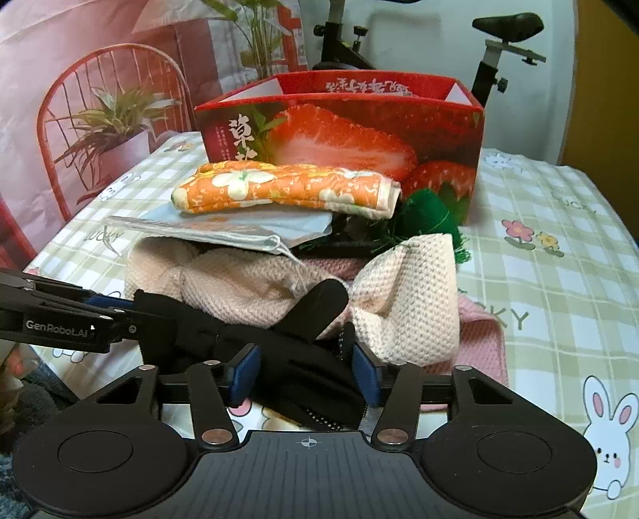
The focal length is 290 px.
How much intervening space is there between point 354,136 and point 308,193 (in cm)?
11.5

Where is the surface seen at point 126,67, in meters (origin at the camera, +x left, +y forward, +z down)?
(0.415, 0.464, -0.492)

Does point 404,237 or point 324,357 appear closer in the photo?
point 324,357

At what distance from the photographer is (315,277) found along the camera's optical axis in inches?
7.41

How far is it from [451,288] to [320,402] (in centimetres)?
9.9

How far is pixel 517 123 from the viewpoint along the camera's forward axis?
861 millimetres

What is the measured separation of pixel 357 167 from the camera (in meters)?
0.28

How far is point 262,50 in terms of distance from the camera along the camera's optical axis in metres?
0.73

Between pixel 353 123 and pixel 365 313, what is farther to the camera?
pixel 353 123

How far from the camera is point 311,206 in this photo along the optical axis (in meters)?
0.19

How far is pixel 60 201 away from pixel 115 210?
0.846 feet

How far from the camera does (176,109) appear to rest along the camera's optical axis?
63.5 centimetres

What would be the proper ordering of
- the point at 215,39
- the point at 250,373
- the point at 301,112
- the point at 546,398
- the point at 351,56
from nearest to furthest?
the point at 250,373
the point at 546,398
the point at 301,112
the point at 215,39
the point at 351,56

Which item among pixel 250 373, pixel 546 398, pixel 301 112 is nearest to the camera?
pixel 250 373

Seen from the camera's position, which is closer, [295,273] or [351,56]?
[295,273]

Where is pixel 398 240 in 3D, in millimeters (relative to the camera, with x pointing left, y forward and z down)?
(-74, 227, -31)

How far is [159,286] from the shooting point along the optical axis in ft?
0.74

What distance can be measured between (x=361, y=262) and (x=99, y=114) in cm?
67.3

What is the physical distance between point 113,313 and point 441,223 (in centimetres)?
23.2

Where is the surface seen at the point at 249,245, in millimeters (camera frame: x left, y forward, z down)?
(32, 168, -19)

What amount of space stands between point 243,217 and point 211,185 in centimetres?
3.5

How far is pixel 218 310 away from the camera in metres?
0.20

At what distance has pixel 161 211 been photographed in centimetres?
23.6
